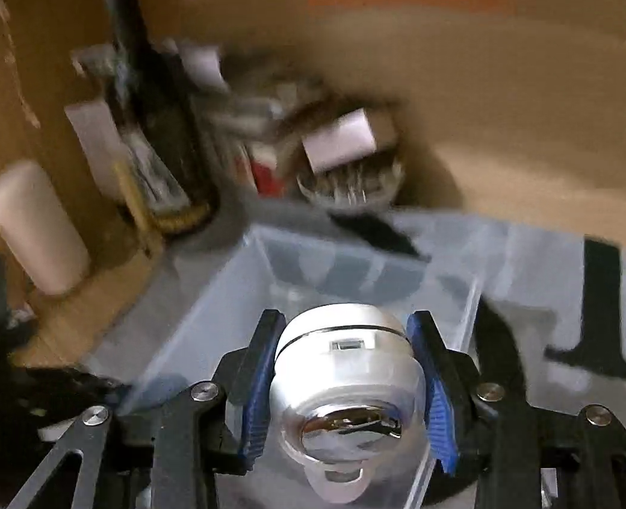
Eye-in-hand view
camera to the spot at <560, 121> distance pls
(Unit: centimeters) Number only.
27
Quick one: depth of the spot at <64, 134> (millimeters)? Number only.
358
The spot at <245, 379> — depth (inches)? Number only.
3
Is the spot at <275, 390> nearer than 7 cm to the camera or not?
no
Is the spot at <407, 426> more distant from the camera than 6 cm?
yes
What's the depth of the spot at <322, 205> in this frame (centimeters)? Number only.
34
